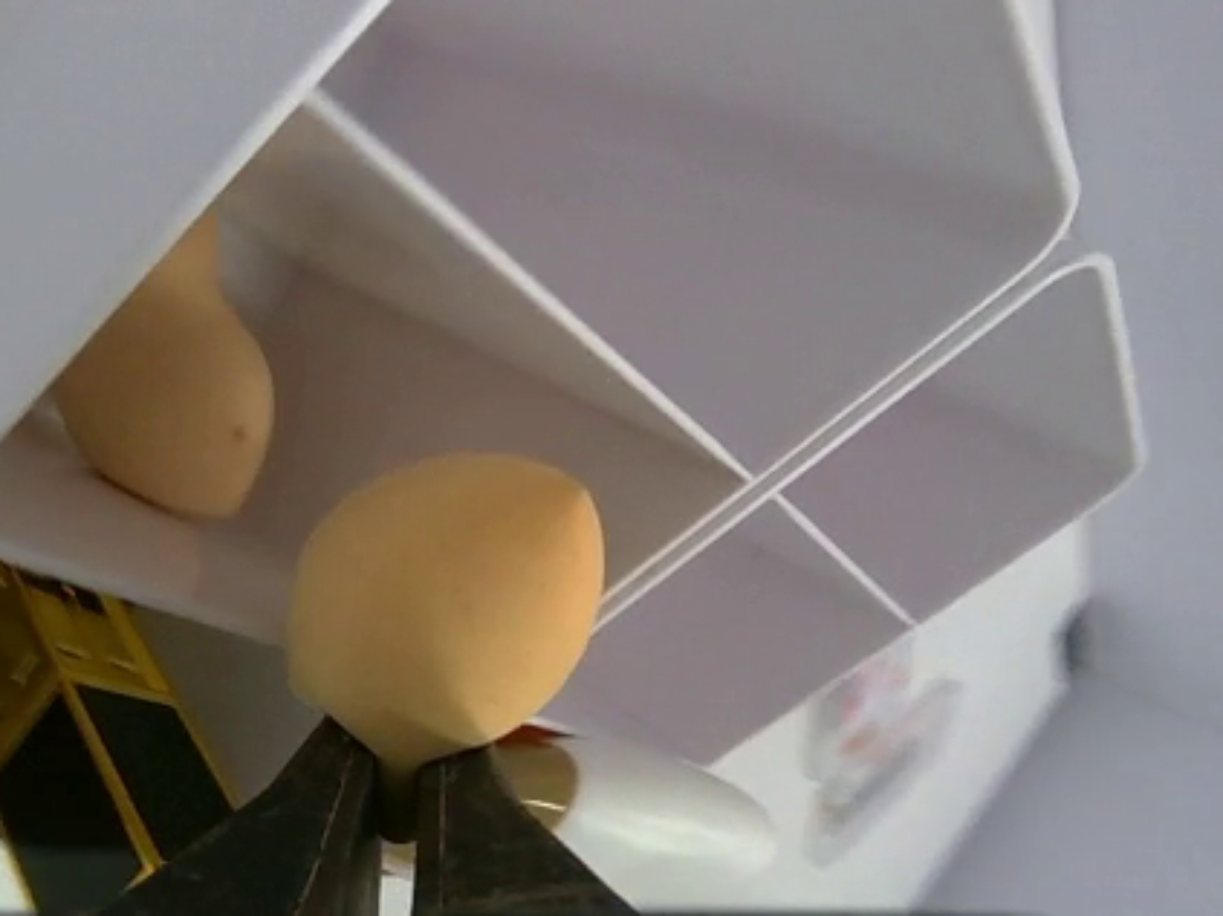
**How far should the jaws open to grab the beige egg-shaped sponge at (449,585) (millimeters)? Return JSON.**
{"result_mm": 37}

